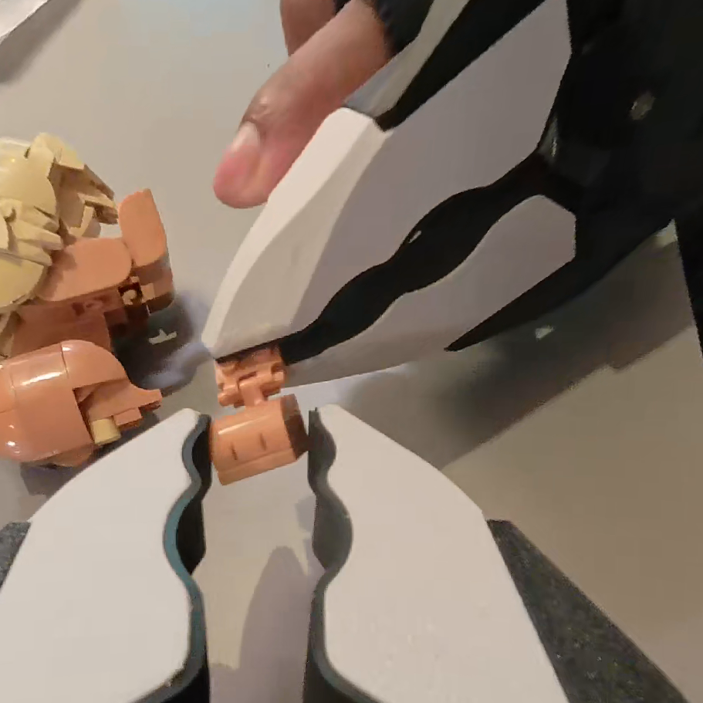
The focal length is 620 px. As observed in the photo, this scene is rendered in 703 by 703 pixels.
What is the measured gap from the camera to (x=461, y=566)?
0.085m

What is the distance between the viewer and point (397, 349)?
0.156m

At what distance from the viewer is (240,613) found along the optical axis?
16.7 cm

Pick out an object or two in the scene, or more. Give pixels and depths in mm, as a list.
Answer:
- grey table (521, 443): 191 mm

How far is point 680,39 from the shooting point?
0.149m

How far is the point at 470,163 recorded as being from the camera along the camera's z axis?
0.141 m

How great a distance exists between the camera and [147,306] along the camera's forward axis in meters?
0.236
